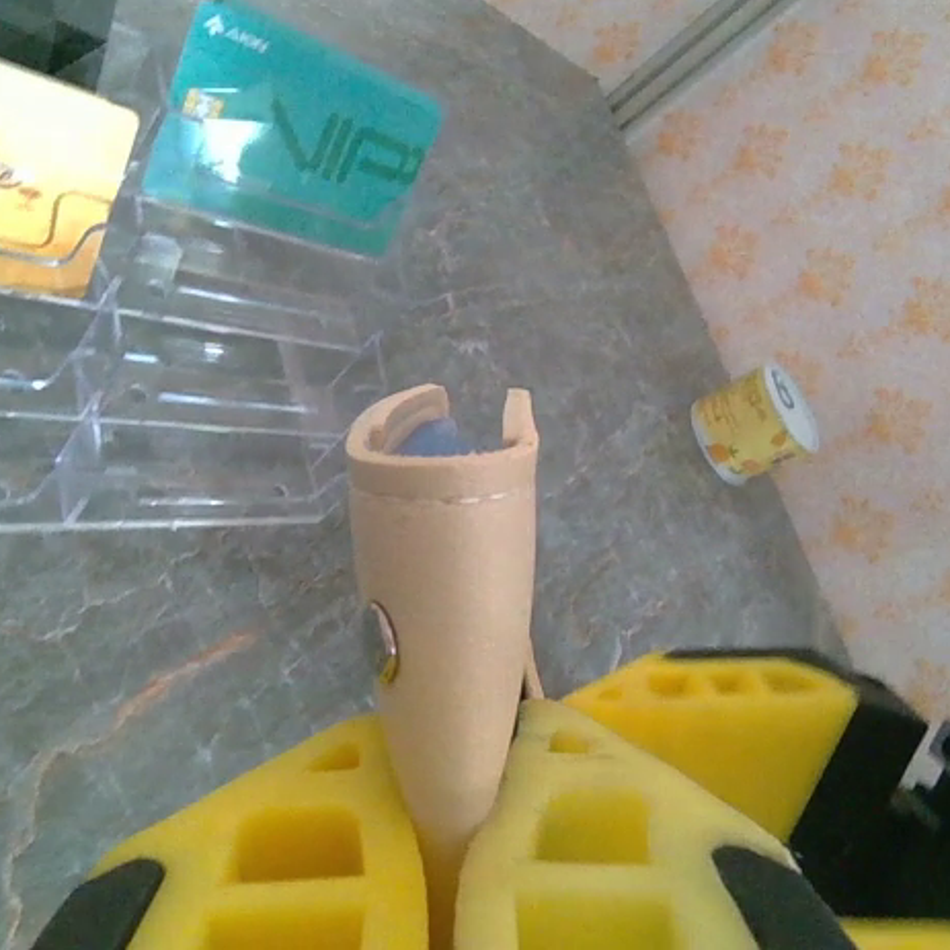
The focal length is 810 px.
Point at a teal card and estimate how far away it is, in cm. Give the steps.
Location: (286, 138)
Endpoints: (267, 230), (324, 46)
Apparent size = √((324 - 267)² + (230 - 46)²) = 193 px
Actual size ≈ 5.7 cm
Depth = focal length × actual size / apparent size = 810 × 5.7 / 193 = 23.9 cm
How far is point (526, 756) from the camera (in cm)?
7.9
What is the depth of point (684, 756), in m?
0.157
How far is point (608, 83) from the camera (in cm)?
82.1
